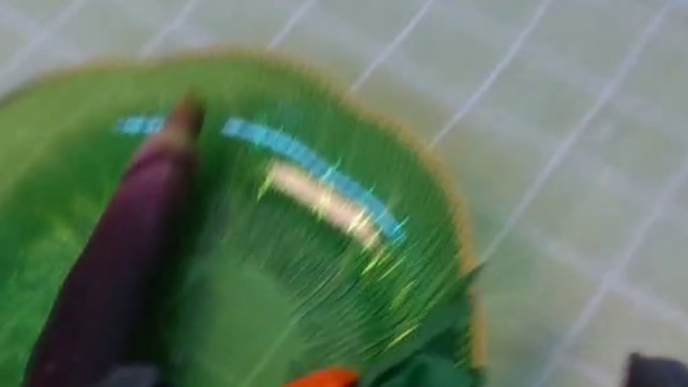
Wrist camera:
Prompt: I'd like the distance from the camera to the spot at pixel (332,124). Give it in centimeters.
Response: 48.8 cm

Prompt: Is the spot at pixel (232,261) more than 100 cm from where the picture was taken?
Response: Nope

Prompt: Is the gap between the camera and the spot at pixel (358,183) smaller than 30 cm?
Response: Nope

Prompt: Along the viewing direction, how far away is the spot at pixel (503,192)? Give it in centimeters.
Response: 50.5 cm

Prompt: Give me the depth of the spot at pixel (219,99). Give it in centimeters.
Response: 50.2 cm

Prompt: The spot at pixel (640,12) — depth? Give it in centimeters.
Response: 55.5 cm

